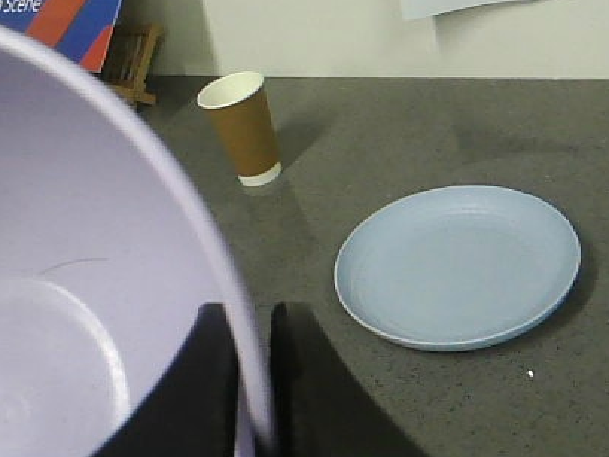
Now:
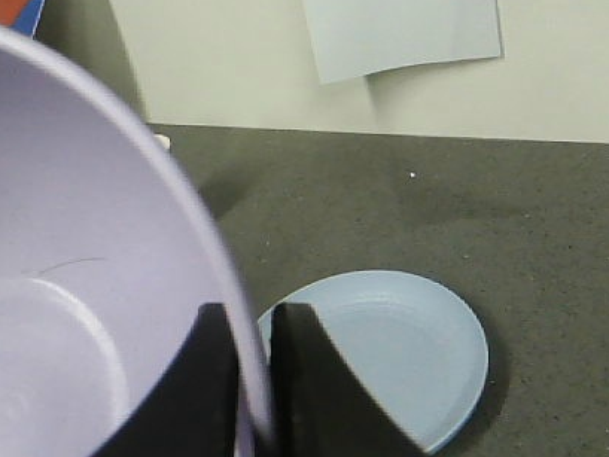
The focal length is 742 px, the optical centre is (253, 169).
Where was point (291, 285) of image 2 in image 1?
[379, 204]
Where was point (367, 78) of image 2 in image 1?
[441, 22]
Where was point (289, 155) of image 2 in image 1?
[363, 98]
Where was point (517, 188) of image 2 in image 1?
[591, 118]
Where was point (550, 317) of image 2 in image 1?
out of view
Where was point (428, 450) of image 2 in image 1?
[528, 324]
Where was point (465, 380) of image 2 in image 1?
[557, 270]
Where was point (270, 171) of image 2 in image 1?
[346, 113]
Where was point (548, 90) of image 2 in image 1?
out of view
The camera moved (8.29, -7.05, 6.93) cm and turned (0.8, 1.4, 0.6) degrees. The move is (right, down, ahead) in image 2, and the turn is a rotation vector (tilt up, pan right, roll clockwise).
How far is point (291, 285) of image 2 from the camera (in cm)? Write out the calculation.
In image 1: (379, 204)
Lens distortion: small
With the camera's turn undone = (379, 204) rotated by (-0.8, -1.4, -0.6) degrees = (361, 213)
Shift in y = 213 − 285 = -72 px
Pixels from centre = 213 − 169 = 44 px
Depth = (focal length × move down − pixels from centre × move ahead) / shift = (742 × (-7.05) − 44 × 6.93) / (-72) = (-5231.1 − 304.92) / (-72) = -5536.02 / (-72) = 76.9 cm
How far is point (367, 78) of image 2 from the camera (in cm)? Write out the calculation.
In image 1: (441, 22)
Lens distortion: small
With the camera's turn undone = (441, 22) rotated by (-0.8, -1.4, -0.6) degrees = (420, 32)
Shift in x = 420 − 367 = 53 px
Pixels from centre = 420 − 253 = 167 px
Depth = (focal length × move right − pixels from centre × move ahead) / shift = (742 × 8.29 − 167 × 6.93) / 53 = (6151.18 − 1157.31) / 53 = 4993.87 / 53 = 94.2 cm
